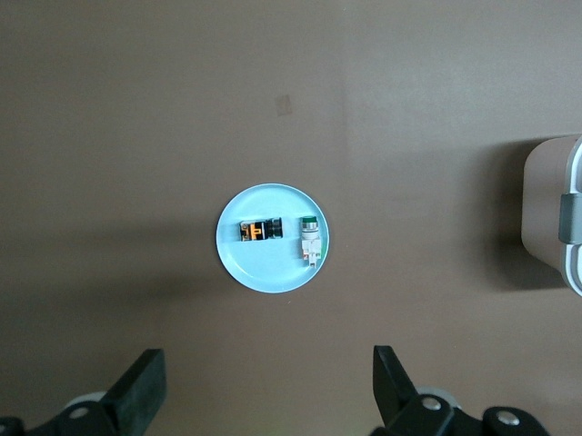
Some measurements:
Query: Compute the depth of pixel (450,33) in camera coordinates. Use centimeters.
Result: 53.7 cm
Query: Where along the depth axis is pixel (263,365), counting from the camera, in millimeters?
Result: 641 mm
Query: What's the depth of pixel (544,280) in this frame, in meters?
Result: 0.609 m
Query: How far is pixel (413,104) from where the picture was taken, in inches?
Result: 21.9 in
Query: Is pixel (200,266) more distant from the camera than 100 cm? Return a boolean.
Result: false
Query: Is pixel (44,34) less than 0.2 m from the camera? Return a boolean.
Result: false
